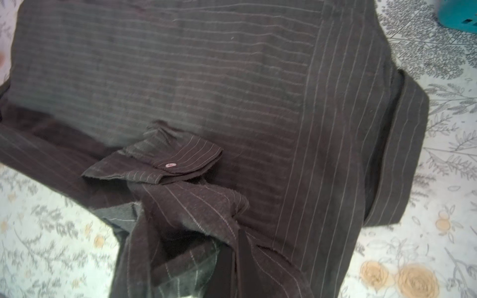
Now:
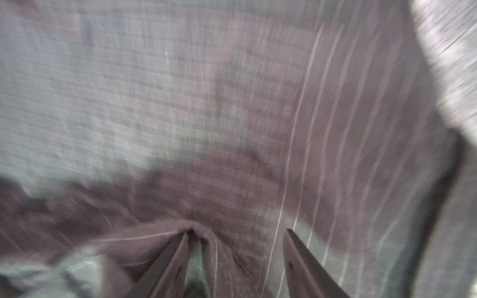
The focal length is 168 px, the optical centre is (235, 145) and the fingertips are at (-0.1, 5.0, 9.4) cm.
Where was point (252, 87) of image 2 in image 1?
[283, 55]
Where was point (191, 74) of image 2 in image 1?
[246, 48]
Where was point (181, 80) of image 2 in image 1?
[239, 52]
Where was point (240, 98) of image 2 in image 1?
[275, 61]
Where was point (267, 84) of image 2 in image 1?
[292, 53]
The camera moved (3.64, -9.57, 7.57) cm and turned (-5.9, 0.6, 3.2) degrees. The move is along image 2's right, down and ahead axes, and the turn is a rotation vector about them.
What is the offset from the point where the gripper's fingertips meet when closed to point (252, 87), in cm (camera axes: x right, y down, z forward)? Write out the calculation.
In image 1: (283, 55)
Lens distortion: small, but non-square pixels can throw off triangulation
Estimated depth ≈ 11.0 cm
Right of the camera ≈ 1.1 cm
Down from the camera ≈ -3.6 cm
Offset = (right, down, depth) - fingertips = (1.1, -3.6, 11.0) - (-0.1, 5.0, 9.4) = (1.2, -8.6, 1.6) cm
Between the fingers? no
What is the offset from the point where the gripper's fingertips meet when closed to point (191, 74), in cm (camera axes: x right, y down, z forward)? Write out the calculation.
In image 1: (246, 48)
Lens distortion: small, but non-square pixels can throw off triangulation
Estimated depth ≈ 11.0 cm
Right of the camera ≈ -2.9 cm
Down from the camera ≈ -4.3 cm
Offset = (right, down, depth) - fingertips = (-2.9, -4.3, 11.0) - (-0.1, 5.0, 9.4) = (-2.8, -9.3, 1.6) cm
Between the fingers? no
